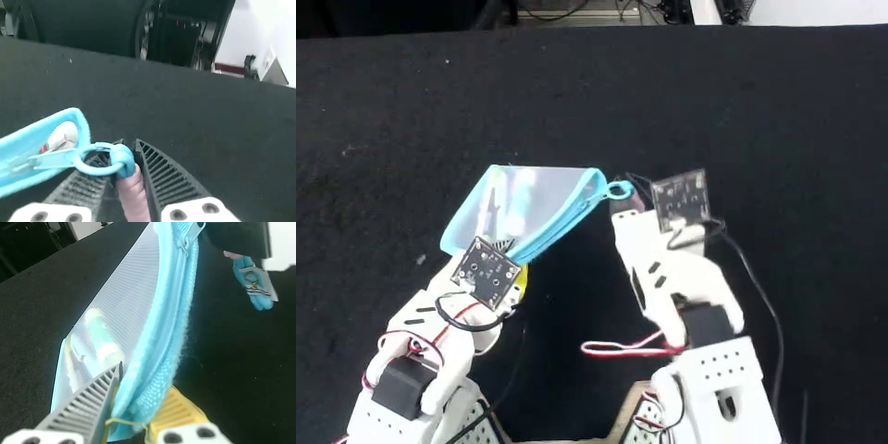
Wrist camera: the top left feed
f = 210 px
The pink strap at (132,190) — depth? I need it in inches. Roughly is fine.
4 inches
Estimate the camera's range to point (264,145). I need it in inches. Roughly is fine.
11 inches
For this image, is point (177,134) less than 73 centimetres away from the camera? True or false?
True
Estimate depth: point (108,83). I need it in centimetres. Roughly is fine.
37 centimetres
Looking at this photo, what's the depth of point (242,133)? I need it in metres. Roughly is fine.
0.30 metres
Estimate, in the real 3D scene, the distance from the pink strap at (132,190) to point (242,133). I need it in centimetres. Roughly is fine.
24 centimetres
